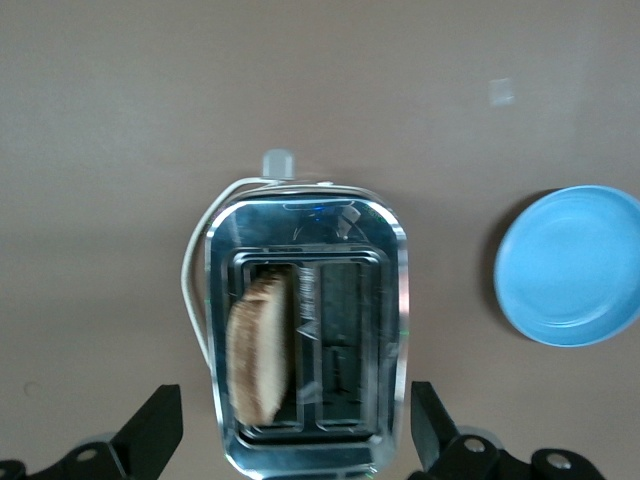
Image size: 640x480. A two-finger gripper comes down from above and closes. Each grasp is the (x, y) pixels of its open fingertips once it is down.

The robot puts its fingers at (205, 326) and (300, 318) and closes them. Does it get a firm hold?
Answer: Yes

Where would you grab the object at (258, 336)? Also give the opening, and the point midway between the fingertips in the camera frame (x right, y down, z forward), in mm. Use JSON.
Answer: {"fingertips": [[221, 357], [289, 355]], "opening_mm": 50, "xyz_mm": [-50, 82, 285]}

